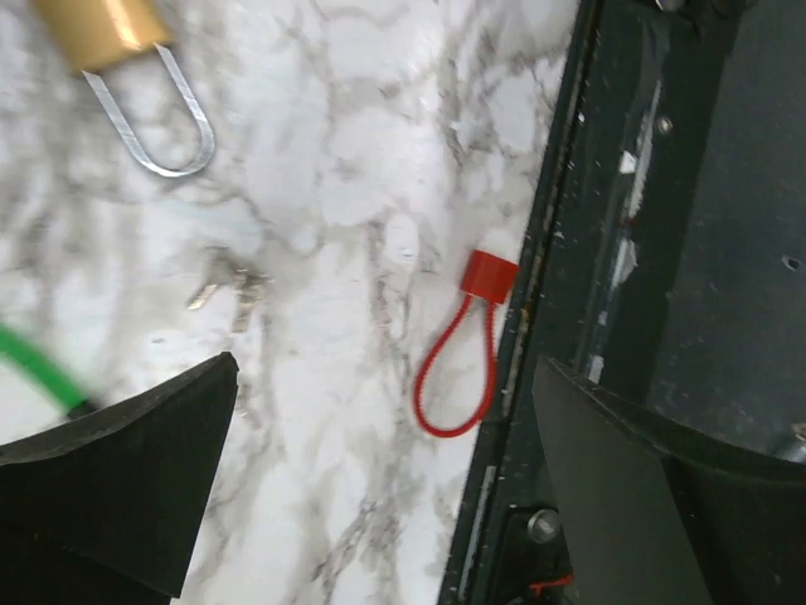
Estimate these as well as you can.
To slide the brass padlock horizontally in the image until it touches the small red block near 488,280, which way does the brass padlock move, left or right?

right

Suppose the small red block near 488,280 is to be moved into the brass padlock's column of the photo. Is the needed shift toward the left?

yes

